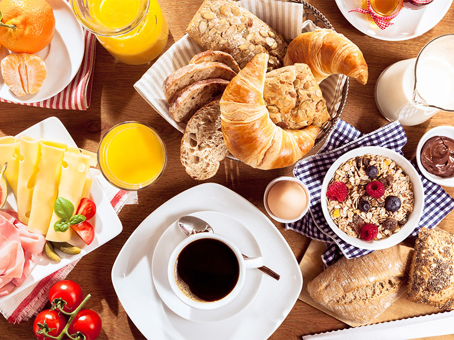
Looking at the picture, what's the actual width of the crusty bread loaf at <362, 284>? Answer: 75 mm
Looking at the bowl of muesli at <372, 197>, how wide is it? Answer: 123 mm
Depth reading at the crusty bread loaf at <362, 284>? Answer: 674 mm
